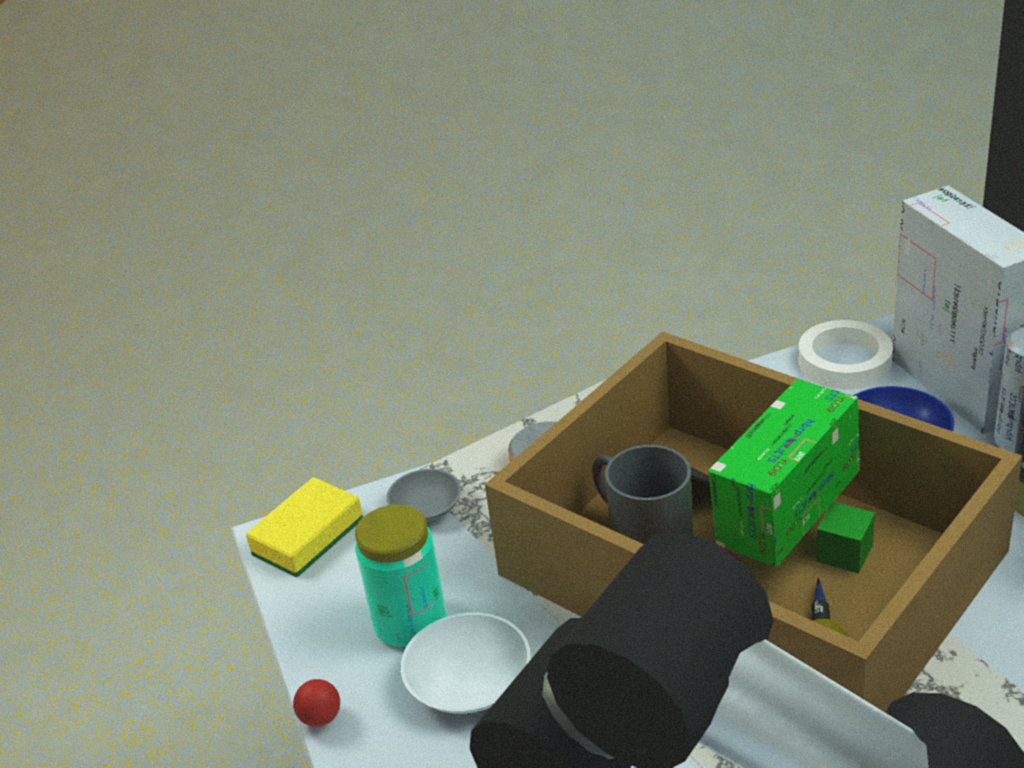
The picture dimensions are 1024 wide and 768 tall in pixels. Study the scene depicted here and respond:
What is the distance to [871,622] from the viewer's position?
1.296 metres

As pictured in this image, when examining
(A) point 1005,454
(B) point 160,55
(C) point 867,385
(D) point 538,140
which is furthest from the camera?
(B) point 160,55

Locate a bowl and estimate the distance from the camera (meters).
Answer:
[426,492], 1.512 meters

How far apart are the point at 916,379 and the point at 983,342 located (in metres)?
0.150

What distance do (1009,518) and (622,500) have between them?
14.38 inches

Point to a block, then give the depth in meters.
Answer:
(845,537), 1.330 meters

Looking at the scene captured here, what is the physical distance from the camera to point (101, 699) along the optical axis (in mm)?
2184

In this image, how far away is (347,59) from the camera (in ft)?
13.660

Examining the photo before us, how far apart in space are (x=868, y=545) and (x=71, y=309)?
2.269 meters

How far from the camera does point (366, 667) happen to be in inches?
52.05

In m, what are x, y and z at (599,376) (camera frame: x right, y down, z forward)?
(0.172, -0.015, 2.737)

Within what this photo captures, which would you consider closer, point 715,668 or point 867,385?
point 715,668

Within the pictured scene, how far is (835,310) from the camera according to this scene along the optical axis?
283.5 cm

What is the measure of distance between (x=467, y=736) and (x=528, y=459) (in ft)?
0.892

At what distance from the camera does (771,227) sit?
312.4cm

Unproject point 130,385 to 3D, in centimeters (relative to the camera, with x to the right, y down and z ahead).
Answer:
(-78.9, 0.3, 288.4)

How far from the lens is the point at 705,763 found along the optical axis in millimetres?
1191

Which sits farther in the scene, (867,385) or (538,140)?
(538,140)

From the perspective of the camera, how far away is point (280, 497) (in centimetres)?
253.9
